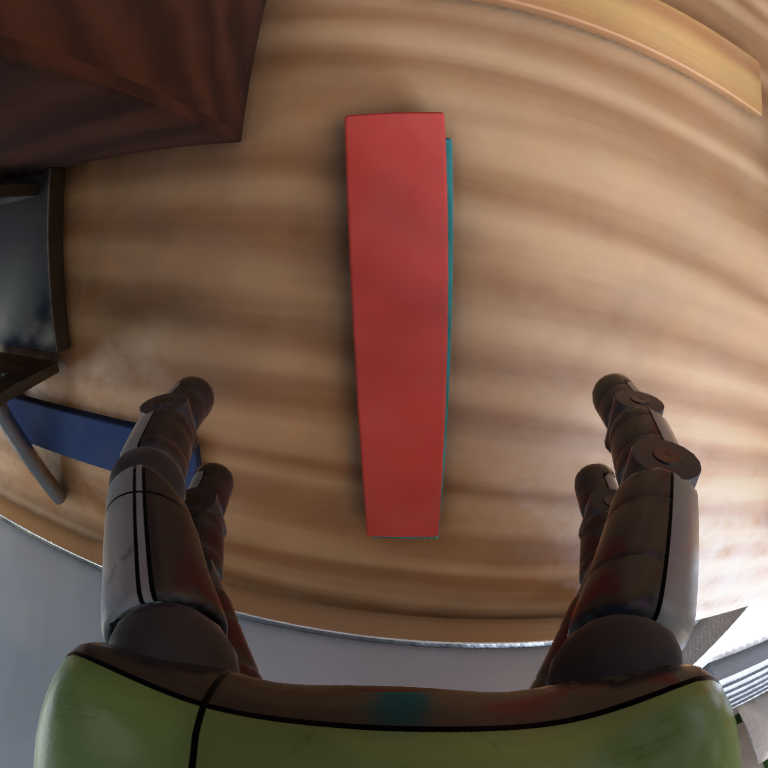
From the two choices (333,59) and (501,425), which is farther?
(501,425)

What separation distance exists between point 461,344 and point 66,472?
382 millimetres

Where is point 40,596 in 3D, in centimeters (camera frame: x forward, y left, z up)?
(24.2, 34.2, -21.1)

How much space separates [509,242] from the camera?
0.201m

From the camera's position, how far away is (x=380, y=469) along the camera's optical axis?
23.7 cm

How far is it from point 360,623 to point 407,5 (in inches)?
18.16

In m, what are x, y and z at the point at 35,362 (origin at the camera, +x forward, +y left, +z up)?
(0.228, 0.281, 0.017)

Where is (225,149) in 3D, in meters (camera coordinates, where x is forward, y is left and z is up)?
(0.188, 0.092, 0.137)

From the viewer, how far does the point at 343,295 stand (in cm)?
21.8

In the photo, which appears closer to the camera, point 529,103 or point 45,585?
point 529,103

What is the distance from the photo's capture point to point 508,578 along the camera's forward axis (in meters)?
0.298

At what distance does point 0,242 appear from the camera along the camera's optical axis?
191mm

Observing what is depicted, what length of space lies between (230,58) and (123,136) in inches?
2.66

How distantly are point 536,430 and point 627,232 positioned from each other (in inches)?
5.49

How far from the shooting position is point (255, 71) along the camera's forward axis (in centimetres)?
16.9

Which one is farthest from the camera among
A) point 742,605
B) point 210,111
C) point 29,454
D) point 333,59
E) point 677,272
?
point 742,605

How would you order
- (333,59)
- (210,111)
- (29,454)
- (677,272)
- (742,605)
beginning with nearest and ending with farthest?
(210,111)
(333,59)
(677,272)
(29,454)
(742,605)

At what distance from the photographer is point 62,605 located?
24.5 cm

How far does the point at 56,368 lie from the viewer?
23.6 centimetres

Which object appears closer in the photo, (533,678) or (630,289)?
(630,289)

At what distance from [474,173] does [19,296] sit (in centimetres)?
33.9

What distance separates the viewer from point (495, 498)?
0.265 meters

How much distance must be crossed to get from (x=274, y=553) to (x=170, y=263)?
0.784ft
